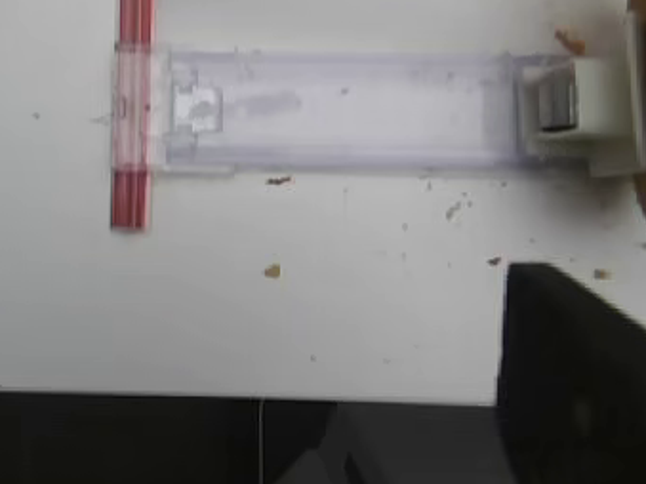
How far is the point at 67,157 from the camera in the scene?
27.1cm

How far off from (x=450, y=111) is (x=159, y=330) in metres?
0.108

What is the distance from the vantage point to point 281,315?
278 mm

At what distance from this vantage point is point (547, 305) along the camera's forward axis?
4.25 inches

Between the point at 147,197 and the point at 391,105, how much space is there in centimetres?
7.8

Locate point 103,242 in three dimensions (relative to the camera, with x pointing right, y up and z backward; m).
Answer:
(-0.064, -0.001, -0.272)

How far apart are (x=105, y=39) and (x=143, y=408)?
1.712 ft

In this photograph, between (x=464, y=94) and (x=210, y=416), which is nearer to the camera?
(x=464, y=94)

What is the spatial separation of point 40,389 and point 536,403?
0.192 m

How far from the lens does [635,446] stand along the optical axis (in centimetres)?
9.1

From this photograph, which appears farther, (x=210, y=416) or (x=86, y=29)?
(x=210, y=416)

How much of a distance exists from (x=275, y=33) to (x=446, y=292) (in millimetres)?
92

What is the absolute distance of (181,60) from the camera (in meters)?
0.274

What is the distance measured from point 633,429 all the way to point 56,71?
8.62 inches

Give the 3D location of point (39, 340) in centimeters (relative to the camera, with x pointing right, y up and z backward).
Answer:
(-8.2, -2.9, -27.1)

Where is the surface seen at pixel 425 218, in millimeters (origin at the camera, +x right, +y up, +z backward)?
(30, 7, -282)

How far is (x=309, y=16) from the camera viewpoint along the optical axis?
0.278m

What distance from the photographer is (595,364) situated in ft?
0.321

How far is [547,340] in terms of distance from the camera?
10.8 centimetres

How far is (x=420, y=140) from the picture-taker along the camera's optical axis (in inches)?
11.04
